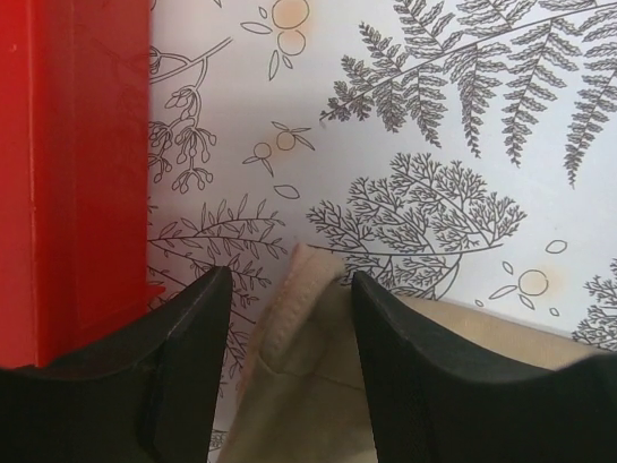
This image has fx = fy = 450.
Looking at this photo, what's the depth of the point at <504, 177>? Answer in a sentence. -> From the lens, the point at <504, 177> is about 14.6 cm away.
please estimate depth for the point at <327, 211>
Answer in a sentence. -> Looking through the camera, the point at <327, 211> is about 15.5 cm away.
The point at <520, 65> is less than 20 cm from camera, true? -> Yes.
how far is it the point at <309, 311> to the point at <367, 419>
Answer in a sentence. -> Measured point to point, the point at <309, 311> and the point at <367, 419> are 4.4 cm apart.
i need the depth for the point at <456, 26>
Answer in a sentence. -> From the lens, the point at <456, 26> is about 14.3 cm away.
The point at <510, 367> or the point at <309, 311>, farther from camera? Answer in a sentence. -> Checking the point at <510, 367> against the point at <309, 311>, the farther from the camera turns out to be the point at <309, 311>.
